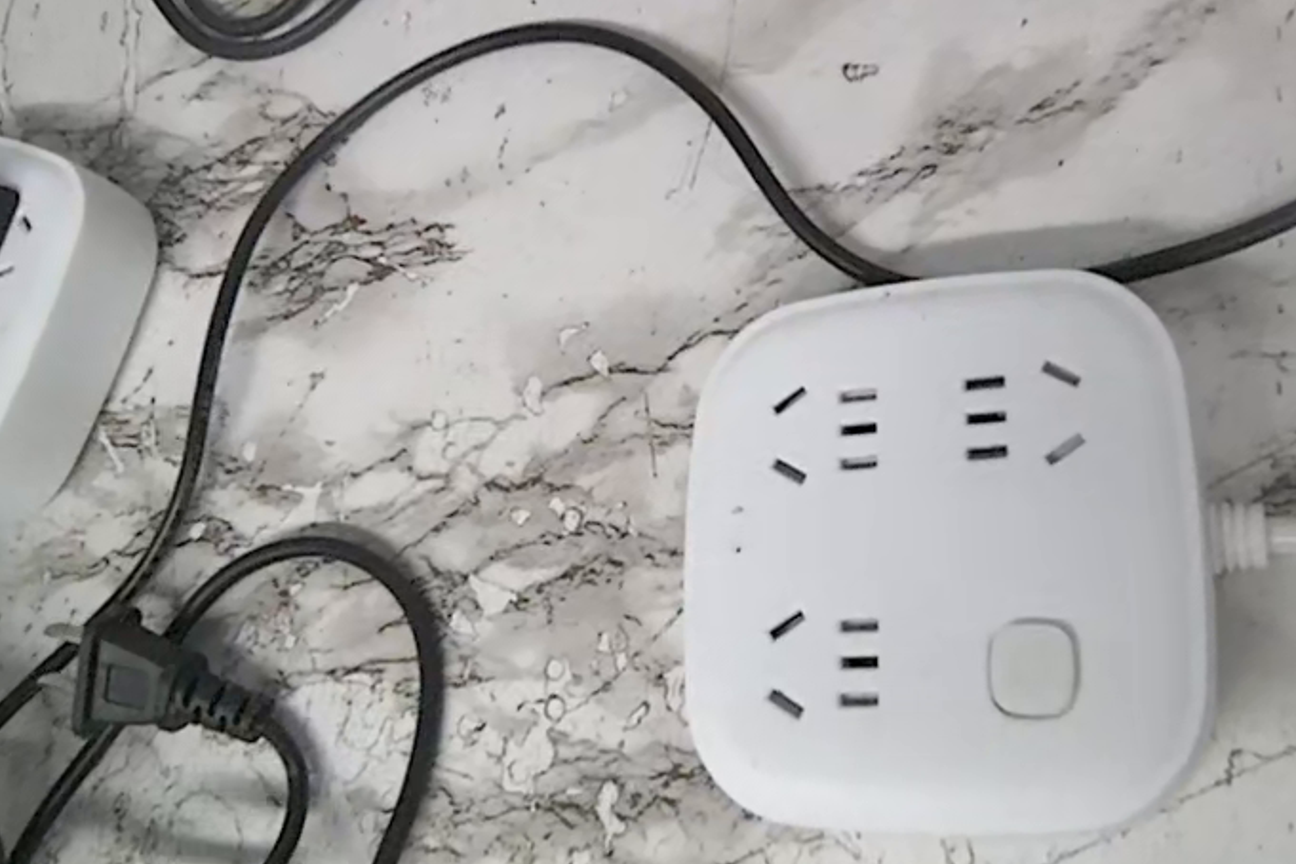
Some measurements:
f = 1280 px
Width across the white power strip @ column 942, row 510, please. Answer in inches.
3.9
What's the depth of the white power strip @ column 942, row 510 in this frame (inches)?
9.6
